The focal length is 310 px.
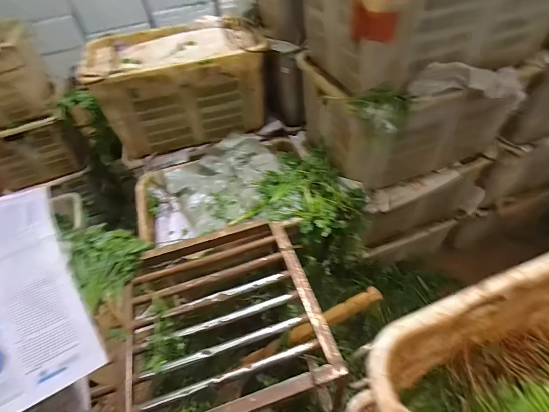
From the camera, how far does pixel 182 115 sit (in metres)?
1.290

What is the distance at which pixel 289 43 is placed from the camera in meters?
1.239

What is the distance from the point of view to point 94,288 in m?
0.713

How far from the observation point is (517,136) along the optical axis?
1.181 m

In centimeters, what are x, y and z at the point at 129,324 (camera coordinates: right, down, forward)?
(-32.0, 26.1, 68.3)

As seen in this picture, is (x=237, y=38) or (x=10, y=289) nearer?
(x=10, y=289)

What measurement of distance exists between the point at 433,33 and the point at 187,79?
809 millimetres

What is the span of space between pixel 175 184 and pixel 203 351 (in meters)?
0.789

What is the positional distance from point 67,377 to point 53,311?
0.101 m

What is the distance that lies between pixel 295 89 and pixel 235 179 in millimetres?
470

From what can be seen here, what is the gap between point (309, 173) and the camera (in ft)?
3.724

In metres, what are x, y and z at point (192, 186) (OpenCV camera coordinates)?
(-0.332, -0.079, 1.261)

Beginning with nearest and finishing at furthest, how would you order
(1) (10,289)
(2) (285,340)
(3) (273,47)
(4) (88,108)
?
(1) (10,289) < (2) (285,340) < (3) (273,47) < (4) (88,108)

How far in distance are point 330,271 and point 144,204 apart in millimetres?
773

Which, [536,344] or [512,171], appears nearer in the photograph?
[536,344]

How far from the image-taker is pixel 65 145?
1944 mm

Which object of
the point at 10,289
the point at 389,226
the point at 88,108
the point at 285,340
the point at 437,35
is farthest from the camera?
the point at 88,108

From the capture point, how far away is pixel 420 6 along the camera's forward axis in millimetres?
697

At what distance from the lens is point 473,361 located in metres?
0.550

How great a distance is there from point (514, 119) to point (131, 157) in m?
1.510

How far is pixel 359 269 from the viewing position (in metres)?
1.432

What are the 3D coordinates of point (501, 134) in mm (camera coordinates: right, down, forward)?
(865, -271, 1182)
